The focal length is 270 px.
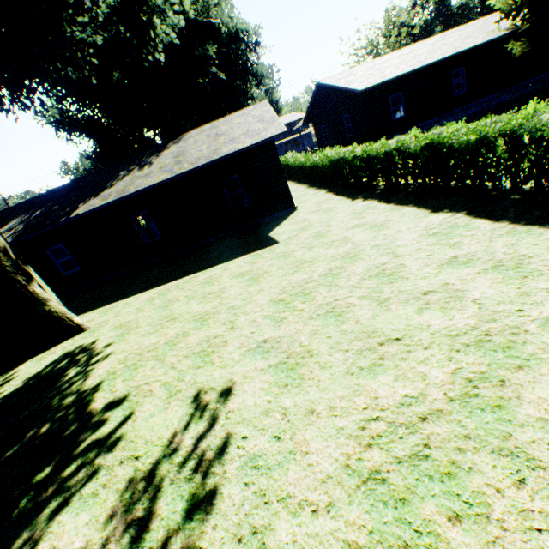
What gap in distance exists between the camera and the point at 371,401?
3293mm

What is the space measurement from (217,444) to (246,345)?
6.24ft

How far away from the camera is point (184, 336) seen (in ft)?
20.9

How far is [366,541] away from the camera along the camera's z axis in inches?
87.3

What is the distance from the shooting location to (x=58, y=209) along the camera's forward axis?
14195 mm

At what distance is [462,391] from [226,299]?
556cm

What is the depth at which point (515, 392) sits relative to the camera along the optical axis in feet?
9.23

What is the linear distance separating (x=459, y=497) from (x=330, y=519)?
109 centimetres

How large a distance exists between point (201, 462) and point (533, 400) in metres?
3.67

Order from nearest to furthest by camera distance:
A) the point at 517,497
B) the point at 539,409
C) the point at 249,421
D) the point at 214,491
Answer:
the point at 517,497 → the point at 539,409 → the point at 214,491 → the point at 249,421

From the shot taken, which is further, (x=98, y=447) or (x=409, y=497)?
(x=98, y=447)

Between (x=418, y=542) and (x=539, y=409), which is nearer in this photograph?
(x=418, y=542)

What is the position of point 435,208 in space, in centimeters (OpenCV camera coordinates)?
(461, -188, 786)

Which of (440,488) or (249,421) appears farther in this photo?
(249,421)

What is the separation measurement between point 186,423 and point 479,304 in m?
4.64

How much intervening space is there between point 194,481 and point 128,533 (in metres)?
0.77

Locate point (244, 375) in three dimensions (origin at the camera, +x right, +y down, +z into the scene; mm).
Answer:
(-497, 1647, 4484)

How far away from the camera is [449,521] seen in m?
2.15

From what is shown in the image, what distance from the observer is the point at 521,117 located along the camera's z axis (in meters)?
5.84

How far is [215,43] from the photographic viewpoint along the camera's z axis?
25.5m

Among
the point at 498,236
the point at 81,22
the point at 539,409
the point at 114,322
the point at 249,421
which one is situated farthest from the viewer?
the point at 81,22

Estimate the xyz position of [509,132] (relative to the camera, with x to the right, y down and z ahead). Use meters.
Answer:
(5.28, -3.19, 6.17)

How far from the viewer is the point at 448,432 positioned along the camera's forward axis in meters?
2.70
